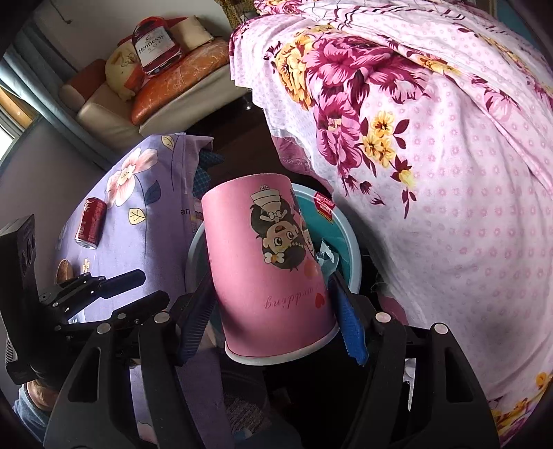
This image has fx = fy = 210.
[request] Out of the spot at pixel (x=101, y=228) and the pink paper cup at (x=266, y=262), which one is the farther away?
[reply] the spot at pixel (x=101, y=228)
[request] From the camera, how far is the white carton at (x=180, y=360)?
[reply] no white carton visible
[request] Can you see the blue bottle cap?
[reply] no
[request] Which is the more distant of the spot at pixel (x=129, y=133) and the spot at pixel (x=261, y=392)?
[reply] the spot at pixel (x=129, y=133)
